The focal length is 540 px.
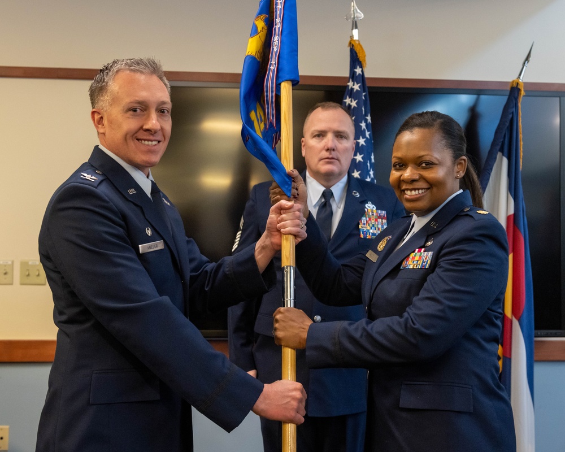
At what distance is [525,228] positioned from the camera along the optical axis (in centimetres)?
293

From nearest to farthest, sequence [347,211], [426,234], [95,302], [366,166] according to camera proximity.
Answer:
[95,302] < [426,234] < [347,211] < [366,166]

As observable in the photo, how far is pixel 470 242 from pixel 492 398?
1.37ft

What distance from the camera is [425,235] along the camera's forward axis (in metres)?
1.56

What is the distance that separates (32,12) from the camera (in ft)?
10.3

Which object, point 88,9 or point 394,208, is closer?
point 394,208

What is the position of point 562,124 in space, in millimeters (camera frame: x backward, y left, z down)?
(-3182, -1646, -596)

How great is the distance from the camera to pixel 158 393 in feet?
4.58

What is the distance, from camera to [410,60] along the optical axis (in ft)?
10.7

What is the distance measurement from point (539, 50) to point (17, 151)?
124 inches

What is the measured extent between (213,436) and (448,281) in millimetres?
2136

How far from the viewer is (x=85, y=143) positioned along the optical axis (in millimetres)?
3105

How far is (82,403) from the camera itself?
132 cm

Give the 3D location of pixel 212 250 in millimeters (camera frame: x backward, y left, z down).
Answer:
(-3061, 395, 139)

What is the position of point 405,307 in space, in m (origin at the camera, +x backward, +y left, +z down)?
(-1.51, -0.35, 0.23)

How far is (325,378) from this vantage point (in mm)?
2123

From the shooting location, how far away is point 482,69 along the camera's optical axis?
3.28 m

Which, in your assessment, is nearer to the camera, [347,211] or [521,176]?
[347,211]

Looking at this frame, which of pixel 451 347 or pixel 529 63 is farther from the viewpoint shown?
pixel 529 63

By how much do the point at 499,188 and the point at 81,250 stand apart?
2418 millimetres

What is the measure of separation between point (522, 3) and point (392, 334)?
2.76 meters

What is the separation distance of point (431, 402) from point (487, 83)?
2.37 meters

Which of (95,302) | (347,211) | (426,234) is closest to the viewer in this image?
(95,302)
